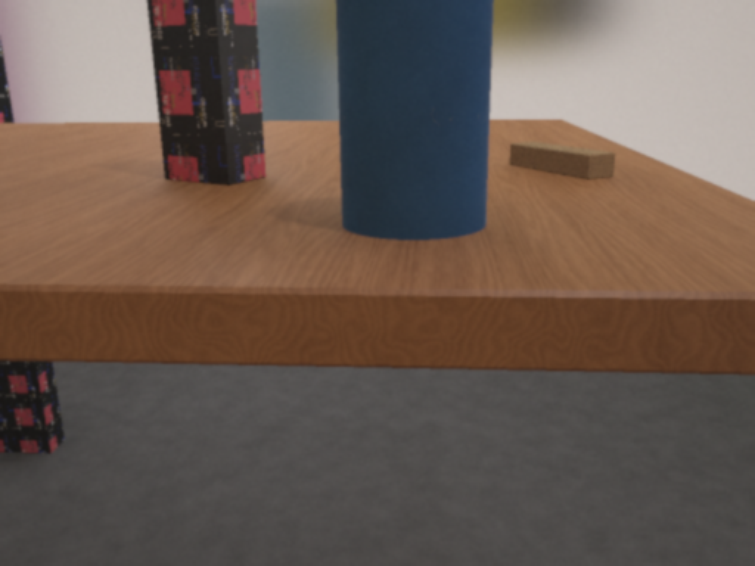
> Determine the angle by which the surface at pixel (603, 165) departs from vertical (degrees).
0 deg
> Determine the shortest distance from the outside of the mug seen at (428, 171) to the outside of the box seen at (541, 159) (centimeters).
12.8 centimeters
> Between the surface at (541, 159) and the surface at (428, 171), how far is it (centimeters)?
22.7 centimeters
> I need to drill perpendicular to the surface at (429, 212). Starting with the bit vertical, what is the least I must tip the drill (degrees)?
90 deg
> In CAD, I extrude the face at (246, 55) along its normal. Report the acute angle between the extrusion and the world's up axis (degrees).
90 deg
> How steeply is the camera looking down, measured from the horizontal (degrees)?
17 deg
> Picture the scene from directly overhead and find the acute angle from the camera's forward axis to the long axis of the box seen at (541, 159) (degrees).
26 deg
